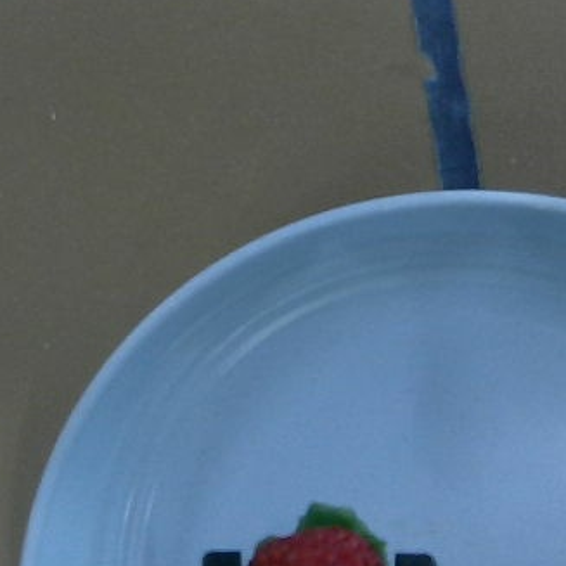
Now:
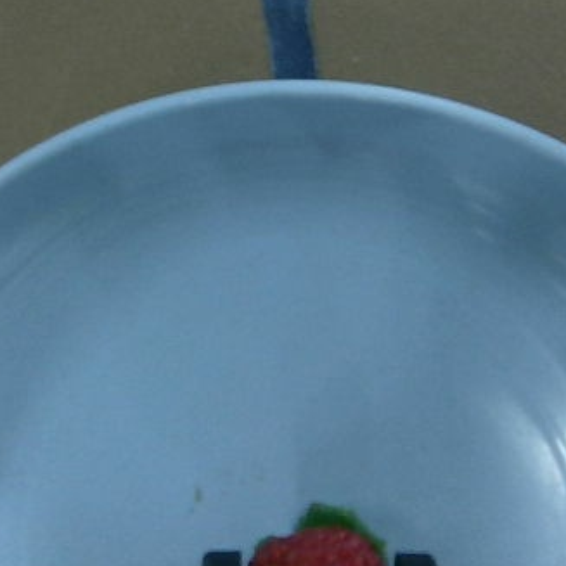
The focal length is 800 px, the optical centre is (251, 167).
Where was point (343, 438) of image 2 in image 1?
[503, 498]
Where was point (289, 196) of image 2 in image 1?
[457, 282]
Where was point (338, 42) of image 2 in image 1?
[497, 145]
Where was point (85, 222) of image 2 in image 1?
[277, 302]
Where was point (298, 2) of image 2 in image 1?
[461, 109]
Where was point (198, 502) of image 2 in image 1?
hidden
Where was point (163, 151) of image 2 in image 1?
[352, 244]
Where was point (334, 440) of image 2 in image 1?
[495, 500]
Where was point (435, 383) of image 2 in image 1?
out of view
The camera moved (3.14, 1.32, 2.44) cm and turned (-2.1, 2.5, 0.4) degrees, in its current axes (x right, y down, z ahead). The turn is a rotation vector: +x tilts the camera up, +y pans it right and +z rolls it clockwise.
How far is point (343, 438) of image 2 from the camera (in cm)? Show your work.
Same point in image 1: (503, 498)
Lens distortion: small
With the camera's turn undone = (503, 498) rotated by (2.1, -2.5, -0.4) degrees = (464, 459)
Shift in x = 464 − 343 = 121 px
Pixels from centre = 464 − 251 = 213 px
Depth = (focal length × move right − pixels from centre × move ahead) / shift = (800 × 3.14 − 213 × 2.44) / 121 = (2512 − 519.72) / 121 = 1992.28 / 121 = 16.5 cm
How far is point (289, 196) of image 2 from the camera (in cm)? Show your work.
Same point in image 1: (457, 282)
Lens distortion: small
With the camera's turn undone = (457, 282) rotated by (2.1, -2.5, -0.4) degrees = (420, 250)
Shift in x = 420 − 289 = 131 px
Pixels from centre = 420 − 251 = 169 px
Depth = (focal length × move right − pixels from centre × move ahead) / shift = (800 × 3.14 − 169 × 2.44) / 131 = (2512 − 412.36) / 131 = 2099.64 / 131 = 16.0 cm
